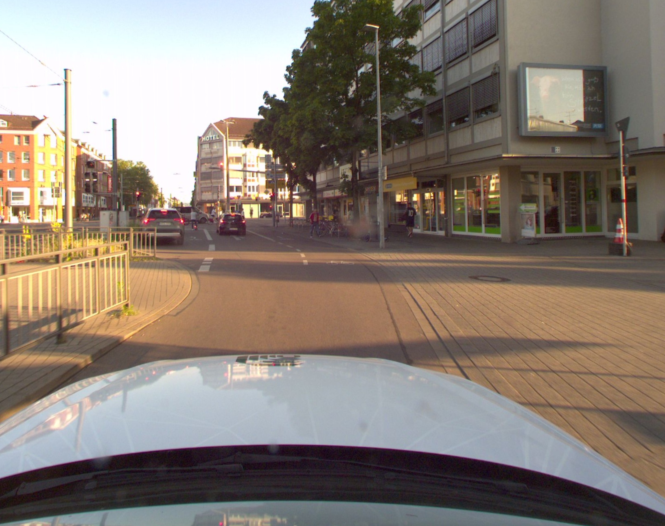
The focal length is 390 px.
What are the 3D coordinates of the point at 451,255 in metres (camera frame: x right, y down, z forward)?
(3.57, -0.30, 13.31)

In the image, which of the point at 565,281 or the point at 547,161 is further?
the point at 547,161

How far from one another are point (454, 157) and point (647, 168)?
6724mm

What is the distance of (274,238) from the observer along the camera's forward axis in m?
22.1

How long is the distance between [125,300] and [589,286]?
27.7 ft

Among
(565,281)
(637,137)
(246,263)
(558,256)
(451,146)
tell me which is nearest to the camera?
(565,281)

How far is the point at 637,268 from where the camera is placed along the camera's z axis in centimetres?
1145

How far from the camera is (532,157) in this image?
579 inches

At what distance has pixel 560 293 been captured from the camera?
7.81 metres

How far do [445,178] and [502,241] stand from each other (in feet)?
13.9

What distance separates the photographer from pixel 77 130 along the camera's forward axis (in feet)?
59.1

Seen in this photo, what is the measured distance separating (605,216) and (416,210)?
7.34 meters

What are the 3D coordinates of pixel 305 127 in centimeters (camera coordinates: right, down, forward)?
(-121, -574, 1644)

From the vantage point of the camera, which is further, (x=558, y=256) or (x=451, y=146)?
(x=451, y=146)

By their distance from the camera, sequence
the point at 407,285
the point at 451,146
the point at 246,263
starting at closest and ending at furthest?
1. the point at 407,285
2. the point at 246,263
3. the point at 451,146

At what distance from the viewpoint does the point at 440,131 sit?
20.4 metres

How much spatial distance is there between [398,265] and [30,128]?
79.5 meters

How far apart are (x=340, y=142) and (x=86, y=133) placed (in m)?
13.6

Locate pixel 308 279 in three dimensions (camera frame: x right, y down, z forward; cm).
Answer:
(-56, 32, 845)

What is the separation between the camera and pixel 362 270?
9791 millimetres

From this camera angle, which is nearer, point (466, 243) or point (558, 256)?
point (558, 256)

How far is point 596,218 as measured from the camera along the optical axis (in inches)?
743

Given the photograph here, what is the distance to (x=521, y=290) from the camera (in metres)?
7.92
